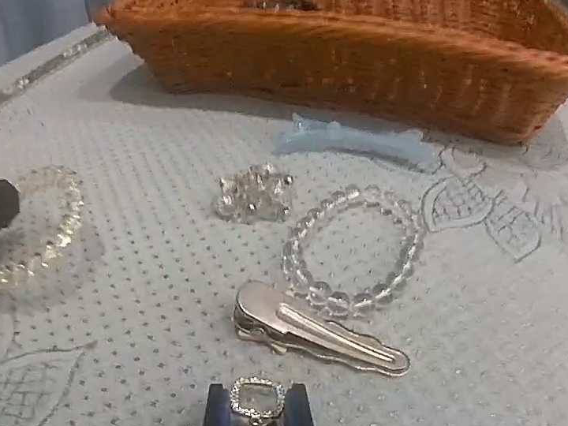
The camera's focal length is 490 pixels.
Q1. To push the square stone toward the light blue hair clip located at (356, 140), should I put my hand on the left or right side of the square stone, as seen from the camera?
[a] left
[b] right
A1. a

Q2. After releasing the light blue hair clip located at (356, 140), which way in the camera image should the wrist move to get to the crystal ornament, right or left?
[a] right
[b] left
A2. b

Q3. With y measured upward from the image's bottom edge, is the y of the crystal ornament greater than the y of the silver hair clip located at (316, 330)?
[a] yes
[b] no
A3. a

